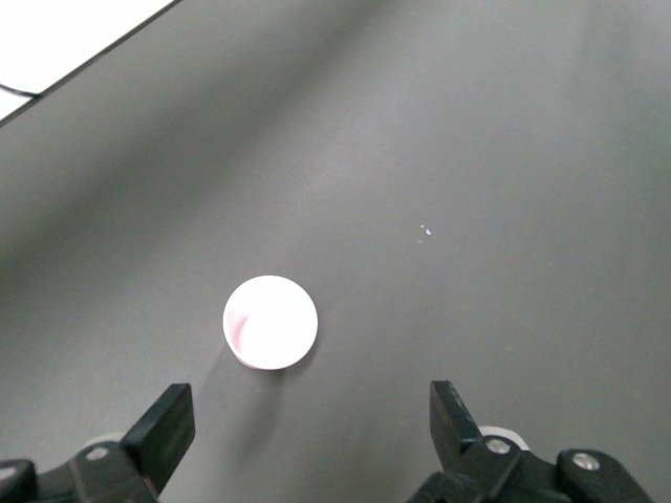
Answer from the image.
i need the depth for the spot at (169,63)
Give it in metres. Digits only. 0.492
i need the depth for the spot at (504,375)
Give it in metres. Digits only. 0.466
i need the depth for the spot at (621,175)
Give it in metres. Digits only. 0.666
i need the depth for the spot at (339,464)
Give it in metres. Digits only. 0.381
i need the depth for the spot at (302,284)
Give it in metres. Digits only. 0.437
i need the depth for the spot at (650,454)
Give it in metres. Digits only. 0.483
